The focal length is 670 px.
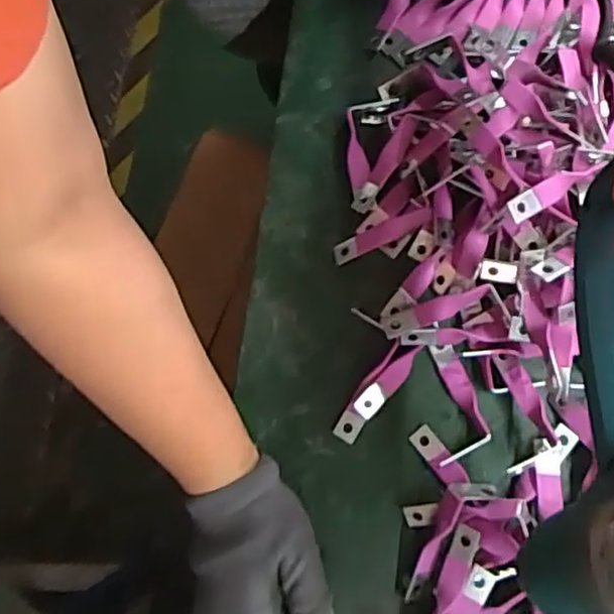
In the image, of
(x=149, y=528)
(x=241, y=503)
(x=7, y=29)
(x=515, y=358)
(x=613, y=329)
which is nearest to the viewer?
(x=7, y=29)

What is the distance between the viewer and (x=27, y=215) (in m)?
0.320

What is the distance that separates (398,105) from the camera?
497mm

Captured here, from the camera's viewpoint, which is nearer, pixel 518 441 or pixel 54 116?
pixel 54 116

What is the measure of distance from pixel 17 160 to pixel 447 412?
0.306m

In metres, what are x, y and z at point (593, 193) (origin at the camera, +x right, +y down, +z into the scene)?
(0.127, -0.050, 0.281)

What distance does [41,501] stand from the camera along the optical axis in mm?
1240

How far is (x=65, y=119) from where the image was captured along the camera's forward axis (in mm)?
318

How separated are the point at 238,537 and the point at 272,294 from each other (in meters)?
0.162

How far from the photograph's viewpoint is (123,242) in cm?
36.6

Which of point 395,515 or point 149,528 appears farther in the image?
point 149,528

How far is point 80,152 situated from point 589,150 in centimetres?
31.1

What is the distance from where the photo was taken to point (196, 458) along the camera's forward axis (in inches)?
16.02

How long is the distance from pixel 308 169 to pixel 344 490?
22.7cm

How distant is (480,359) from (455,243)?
83mm

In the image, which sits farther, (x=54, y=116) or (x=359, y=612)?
(x=359, y=612)

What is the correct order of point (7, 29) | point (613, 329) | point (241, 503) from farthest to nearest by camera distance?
point (241, 503)
point (613, 329)
point (7, 29)

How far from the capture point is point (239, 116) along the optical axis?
1.084 metres

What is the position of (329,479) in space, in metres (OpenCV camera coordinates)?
(0.017, 0.114, 0.466)

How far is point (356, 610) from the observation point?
0.449m

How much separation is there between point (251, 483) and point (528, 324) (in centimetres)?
19.7

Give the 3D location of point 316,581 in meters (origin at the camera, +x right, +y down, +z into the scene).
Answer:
(0.007, 0.153, 0.398)

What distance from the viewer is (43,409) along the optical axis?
122.5cm
